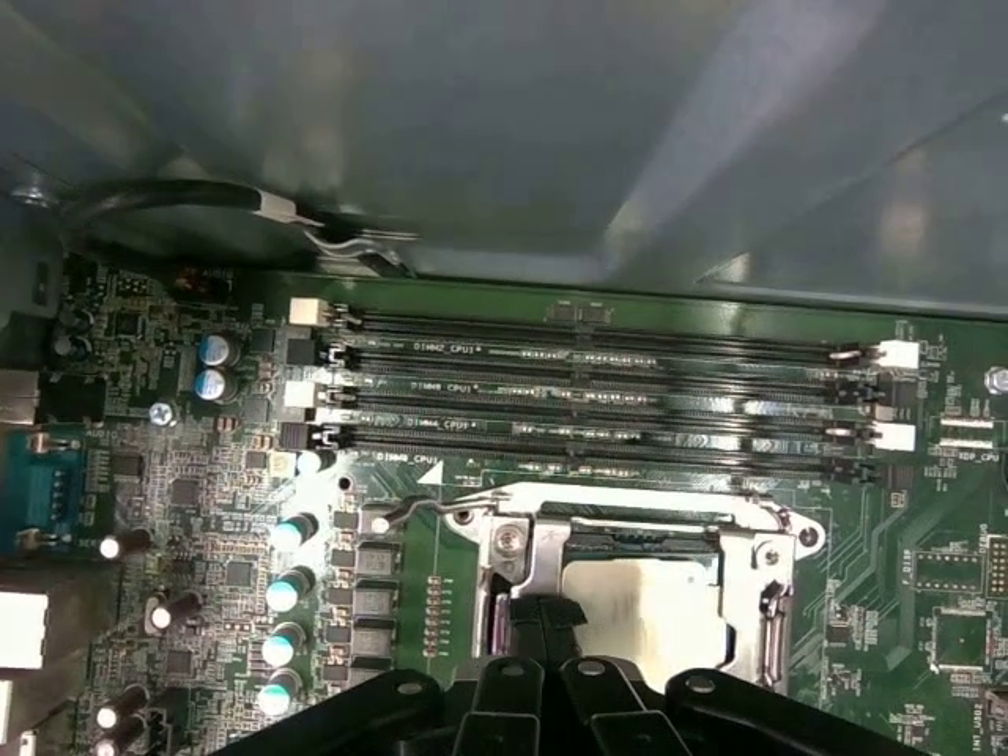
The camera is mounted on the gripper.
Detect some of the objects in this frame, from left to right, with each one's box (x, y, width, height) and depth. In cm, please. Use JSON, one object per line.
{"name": "green motherboard", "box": [43, 265, 965, 491], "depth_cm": 16.7}
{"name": "cylindrical capacitor", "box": [52, 334, 41, 28], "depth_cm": 16.4}
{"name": "cylindrical capacitor", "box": [96, 684, 54, 45], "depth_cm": 15.9}
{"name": "cylindrical capacitor", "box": [99, 528, 54, 33], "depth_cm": 15.4}
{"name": "silver screw", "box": [148, 402, 28, 25], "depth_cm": 16.6}
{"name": "cylindrical capacitor", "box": [150, 591, 53, 39], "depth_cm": 16.1}
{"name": "cylindrical capacitor", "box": [194, 369, 44, 34], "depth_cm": 15.9}
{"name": "cylindrical capacitor", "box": [197, 332, 44, 35], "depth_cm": 16.0}
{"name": "cylindrical capacitor", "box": [257, 668, 45, 49], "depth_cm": 15.8}
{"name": "cylindrical capacitor", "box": [261, 622, 45, 46], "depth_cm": 15.8}
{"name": "cylindrical capacitor", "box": [266, 567, 49, 46], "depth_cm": 15.9}
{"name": "cylindrical capacitor", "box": [269, 513, 49, 40], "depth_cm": 15.9}
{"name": "cylindrical capacitor", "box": [296, 449, 41, 27], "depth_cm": 16.0}
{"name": "black memory slot", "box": [340, 428, 496, 51], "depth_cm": 16.8}
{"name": "black memory slot", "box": [351, 394, 512, 49], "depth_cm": 16.8}
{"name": "black memory slot", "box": [354, 313, 496, 54], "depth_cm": 16.8}
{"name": "black memory slot", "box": [354, 351, 482, 52], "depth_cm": 16.7}
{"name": "silver screw", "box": [493, 524, 31, 32], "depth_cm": 16.3}
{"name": "silver screw", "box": [984, 367, 24, 28], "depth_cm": 17.2}

